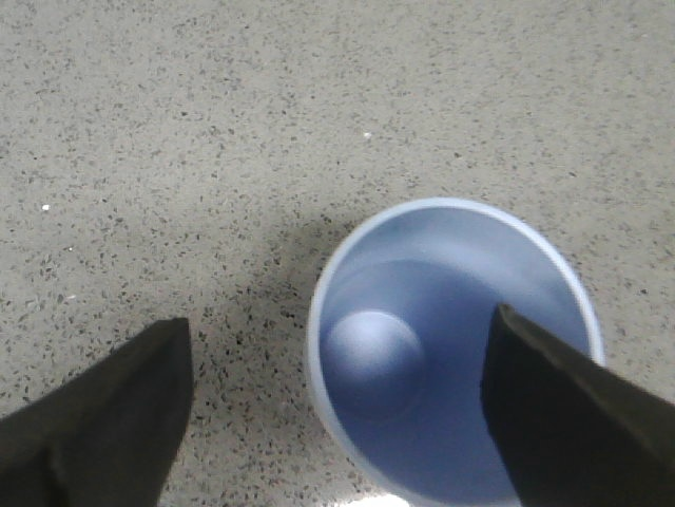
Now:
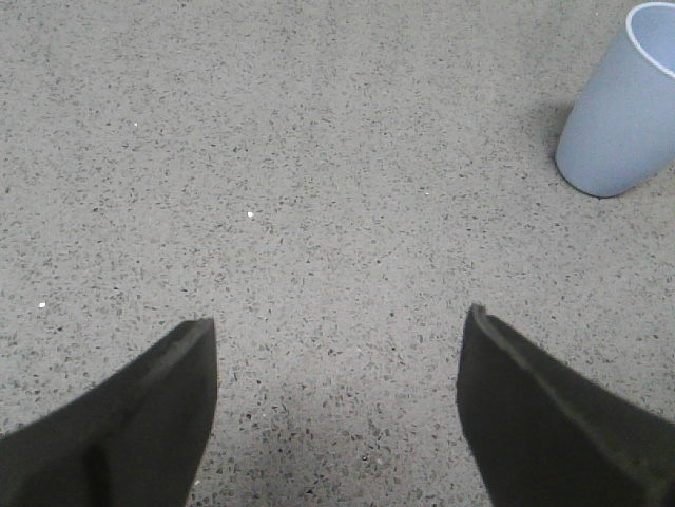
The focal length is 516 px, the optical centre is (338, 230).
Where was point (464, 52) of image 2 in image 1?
[493, 133]
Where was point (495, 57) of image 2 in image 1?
[538, 136]
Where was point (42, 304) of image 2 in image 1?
out of view
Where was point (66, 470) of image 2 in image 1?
on the gripper
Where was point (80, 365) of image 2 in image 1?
out of view
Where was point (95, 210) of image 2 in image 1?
out of view
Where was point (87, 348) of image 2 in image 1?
out of view
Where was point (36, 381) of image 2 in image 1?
out of view
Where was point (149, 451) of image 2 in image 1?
on the gripper
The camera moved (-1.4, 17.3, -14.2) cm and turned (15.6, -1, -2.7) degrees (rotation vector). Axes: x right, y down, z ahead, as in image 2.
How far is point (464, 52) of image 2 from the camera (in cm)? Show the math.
Same point in image 1: (493, 133)
Lens distortion: small
Without the rotation = (493, 133) rotated by (-15.6, 1, 2.7) degrees = (502, 282)
Parallax in y = 282 - 52 = 230 px
Pixels from centre = 282 - 230 = 52 px
Depth = (focal length * move down - pixels from centre * move ahead) / parallax = (516 * 17.3 - 52 * (-14.2)) / 230 = (8926.8 - (-738.4)) / 230 = 9665.2 / 230 = 42.0 cm
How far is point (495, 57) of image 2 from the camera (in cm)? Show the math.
Same point in image 1: (538, 136)
Lens distortion: small
Without the rotation = (538, 136) rotated by (-15.6, 1, 2.7) degrees = (547, 287)
Parallax in y = 287 - 57 = 230 px
Pixels from centre = 287 - 230 = 57 px
Depth = (focal length * move down - pixels from centre * move ahead) / parallax = (516 * 17.3 - 57 * (-14.2)) / 230 = (8926.8 - (-809.4)) / 230 = 9736.2 / 230 = 42.3 cm
